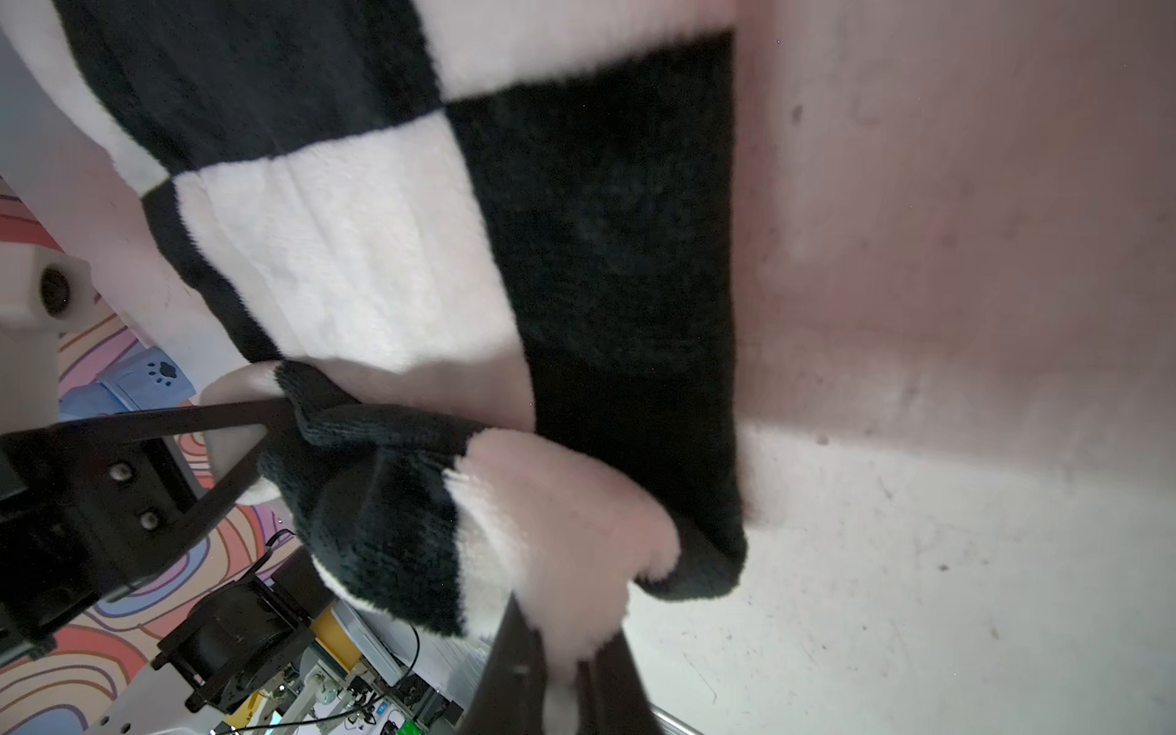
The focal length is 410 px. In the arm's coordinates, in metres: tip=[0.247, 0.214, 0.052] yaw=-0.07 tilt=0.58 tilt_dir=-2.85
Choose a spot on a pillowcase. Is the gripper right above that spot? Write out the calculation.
Pillowcase: pixel (605, 222)
Spot straight below the gripper: (648, 477)
Offset right in the picture ≈ -0.013 m
Offset up in the picture ≈ 0.071 m
Picture right, in the arm's axes = (cos(yaw), sin(yaw)) = (cos(-0.07), sin(-0.07)) = (0.998, -0.070)
Picture up, in the arm's axes = (-sin(yaw), cos(yaw)) = (0.070, 0.998)
Move = offset right · picture right + offset up · picture up = -0.013 · (0.998, -0.070) + 0.071 · (0.070, 0.998) = (-0.008, 0.072) m
New position = tip + move = (0.247, 0.214) + (-0.008, 0.072) = (0.239, 0.286) m
Distance to move = √((-0.008)² + 0.072²) = 0.072 m
Lined up (within 0.02 m)? 0.072 ≥ 0.02, so no
